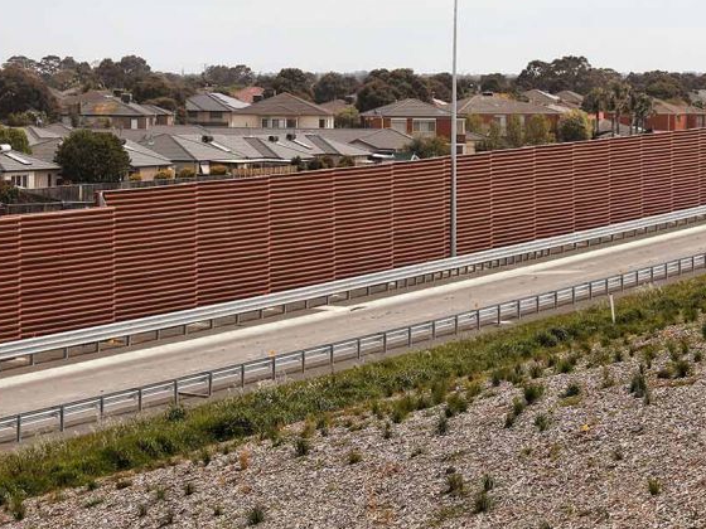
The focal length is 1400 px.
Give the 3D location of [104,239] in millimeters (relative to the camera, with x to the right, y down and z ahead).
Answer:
(-7740, -770, 44008)

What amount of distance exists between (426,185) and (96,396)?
2398 cm

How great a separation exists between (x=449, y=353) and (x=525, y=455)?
42.8ft

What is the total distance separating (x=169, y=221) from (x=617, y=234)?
23.5m

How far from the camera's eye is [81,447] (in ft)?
92.4

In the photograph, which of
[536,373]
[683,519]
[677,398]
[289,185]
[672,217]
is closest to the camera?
[683,519]

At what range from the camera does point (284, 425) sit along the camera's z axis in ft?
94.5

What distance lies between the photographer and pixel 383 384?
31.9 metres

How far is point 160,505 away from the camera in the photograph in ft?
78.9

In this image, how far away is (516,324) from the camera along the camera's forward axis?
134ft

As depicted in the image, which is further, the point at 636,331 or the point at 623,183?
the point at 623,183

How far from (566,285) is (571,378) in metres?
22.3

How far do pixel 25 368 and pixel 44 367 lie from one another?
1.65 feet

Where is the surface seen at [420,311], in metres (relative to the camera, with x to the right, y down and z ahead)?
(2.16, 1.51, 44.86)

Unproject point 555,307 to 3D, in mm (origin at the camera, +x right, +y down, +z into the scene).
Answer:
(6295, 1355, 43541)

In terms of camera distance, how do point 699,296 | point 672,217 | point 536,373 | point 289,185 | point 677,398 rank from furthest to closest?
point 672,217
point 289,185
point 699,296
point 536,373
point 677,398

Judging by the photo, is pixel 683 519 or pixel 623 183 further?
pixel 623 183

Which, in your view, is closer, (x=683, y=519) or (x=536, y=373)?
(x=683, y=519)

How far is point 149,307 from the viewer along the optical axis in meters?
45.1

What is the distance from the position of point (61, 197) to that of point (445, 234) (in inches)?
776

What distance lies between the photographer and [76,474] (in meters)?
26.7

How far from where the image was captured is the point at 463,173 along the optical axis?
2238 inches

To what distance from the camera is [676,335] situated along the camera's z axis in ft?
97.1
